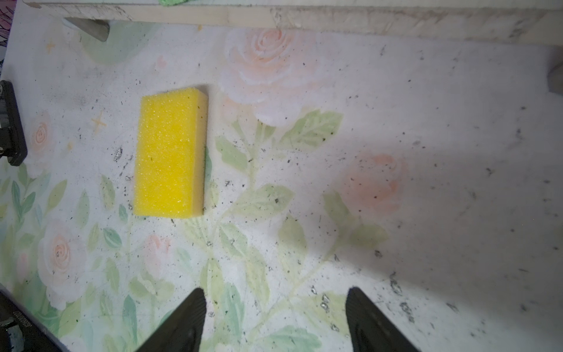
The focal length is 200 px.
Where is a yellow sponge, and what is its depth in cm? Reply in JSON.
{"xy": [173, 121], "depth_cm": 18.9}
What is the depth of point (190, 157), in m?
0.18
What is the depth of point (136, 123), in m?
0.24
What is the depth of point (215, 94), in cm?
20.1
